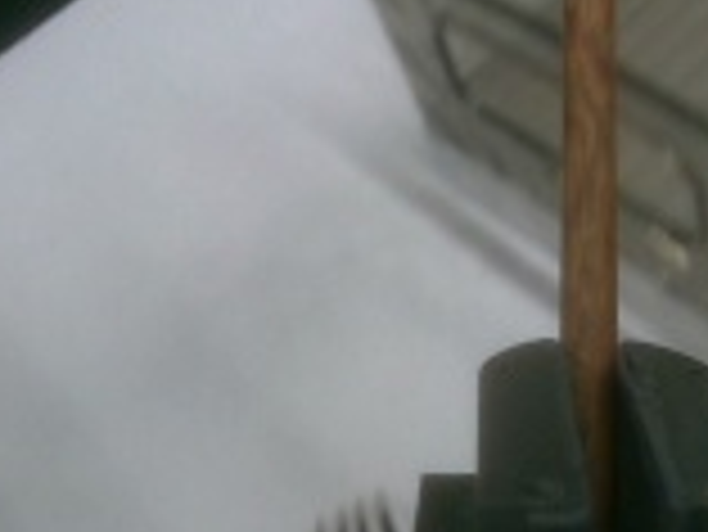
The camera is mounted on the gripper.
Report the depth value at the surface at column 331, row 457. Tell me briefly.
Somewhere near 0.252 metres.
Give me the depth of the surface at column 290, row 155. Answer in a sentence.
That's 0.317 metres.
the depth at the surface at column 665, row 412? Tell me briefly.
Roughly 0.079 metres from the viewpoint.
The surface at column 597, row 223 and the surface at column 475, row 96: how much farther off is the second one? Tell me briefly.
0.161 metres farther.
